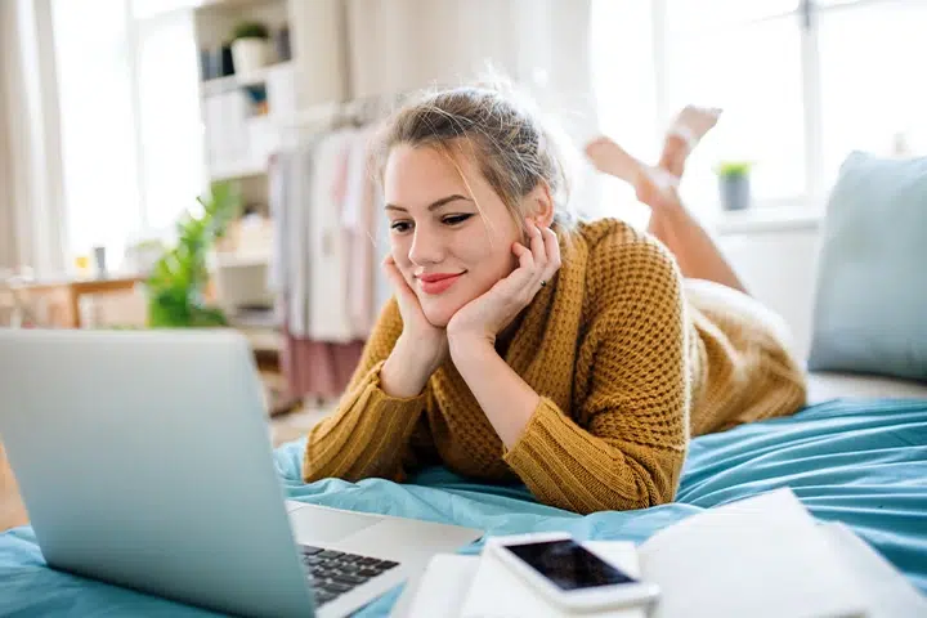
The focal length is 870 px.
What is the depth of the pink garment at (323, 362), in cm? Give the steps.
Edge pixels: (281, 353), (361, 353)
Real size ≈ 33.5 cm
Apparent size = 361 - 281 = 80 px
Depth = focal length × real size / apparent size = 870 × 33.5 / 80 = 364.3 cm
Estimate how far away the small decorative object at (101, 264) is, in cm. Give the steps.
Edge pixels: (99, 245), (101, 279)
Real size ≈ 15.6 cm
Apparent size = √((101 - 99)² + (279 - 245)²) = 34 px
Depth = focal length × real size / apparent size = 870 × 15.6 / 34 = 399.2 cm
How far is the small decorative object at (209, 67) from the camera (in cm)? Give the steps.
Edge pixels: (207, 48), (210, 79)
Real size ≈ 15.2 cm
Apparent size = √((210 - 207)² + (79 - 48)²) = 31 px
Depth = focal length × real size / apparent size = 870 × 15.2 / 31 = 426.6 cm
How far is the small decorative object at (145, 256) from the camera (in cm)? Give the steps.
Edge pixels: (125, 252), (164, 252)
Real size ≈ 19.9 cm
Apparent size = 164 - 125 = 39 px
Depth = focal length × real size / apparent size = 870 × 19.9 / 39 = 443.9 cm
